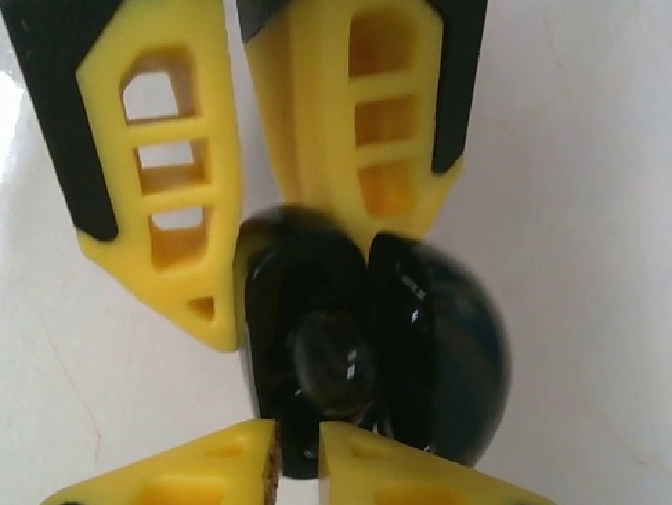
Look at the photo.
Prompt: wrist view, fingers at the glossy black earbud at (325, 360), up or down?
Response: up

